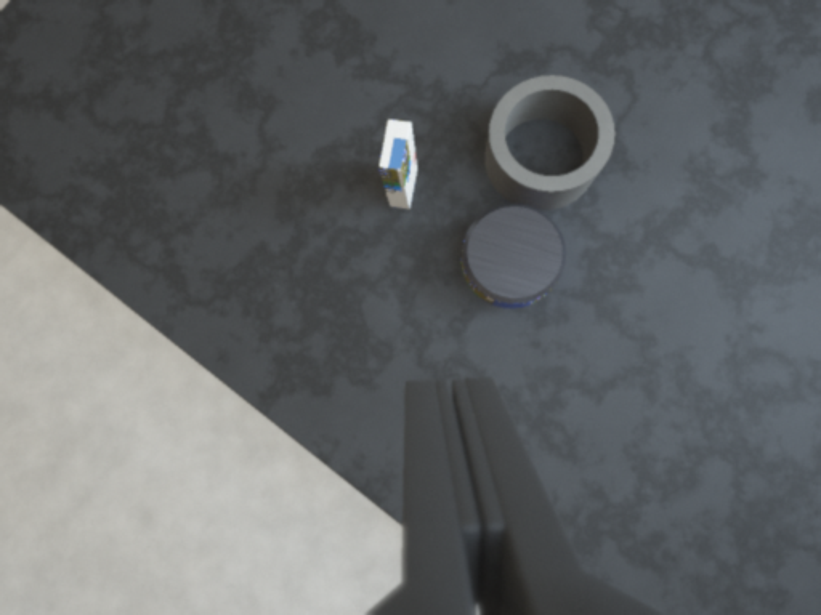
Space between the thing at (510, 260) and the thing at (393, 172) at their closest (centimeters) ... 5.9
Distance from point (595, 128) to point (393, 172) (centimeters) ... 17.6
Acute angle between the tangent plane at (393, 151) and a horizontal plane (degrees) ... 0
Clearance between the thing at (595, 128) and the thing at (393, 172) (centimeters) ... 6.3
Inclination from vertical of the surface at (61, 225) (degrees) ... 90
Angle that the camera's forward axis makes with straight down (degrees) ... 9
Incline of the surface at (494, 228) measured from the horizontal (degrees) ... 0
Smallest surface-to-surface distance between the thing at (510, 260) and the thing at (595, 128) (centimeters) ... 0.9
